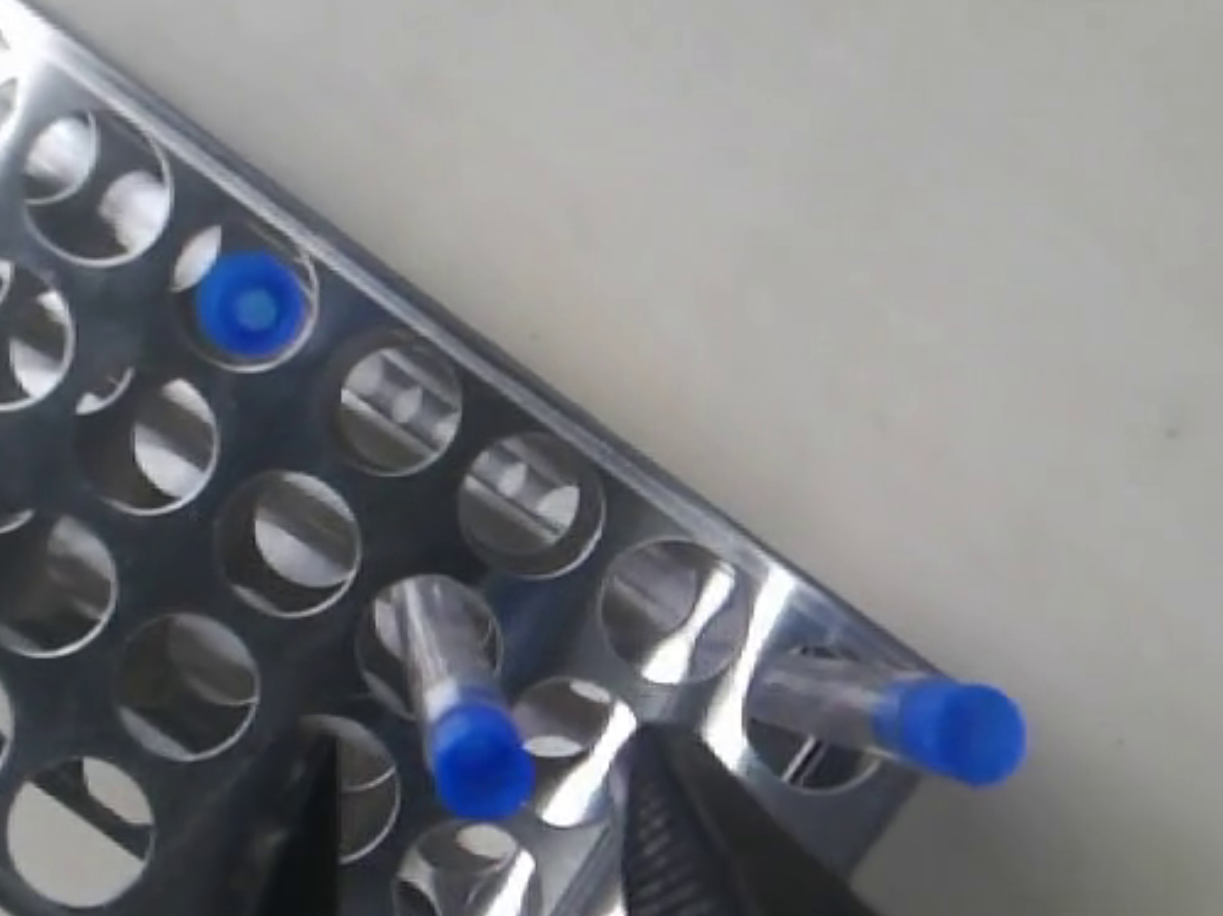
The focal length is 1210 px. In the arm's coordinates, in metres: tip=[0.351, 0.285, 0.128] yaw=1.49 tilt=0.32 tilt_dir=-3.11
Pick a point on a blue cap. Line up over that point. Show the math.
Blue cap: pixel (482, 767)
Going straight down, the gripper lands at: (492, 748)
Error right in the picture ≈ -0.002 m
Error up in the picture ≈ -0.002 m
Picture right, in the arm's axes = (cos(yaw), sin(yaw)) = (cos(1.49), sin(1.49)) = (0.081, 0.997)
Picture up, in the arm's axes = (-sin(yaw), cos(yaw)) = (-0.997, 0.081)
Move = error right * picture right + error up * picture up = -0.002 * (0.081, 0.997) + (-0.002) * (-0.997, 0.081) = (0.002, -0.002) m
Target = tip + move = (0.351, 0.285) + (0.002, -0.002) = (0.353, 0.283) m
Distance to move = sqrt(0.002^2 + (-0.002)^2) = 0.003 m
Already lined up (within 0.02 m)? 0.003 < 0.02, so yes
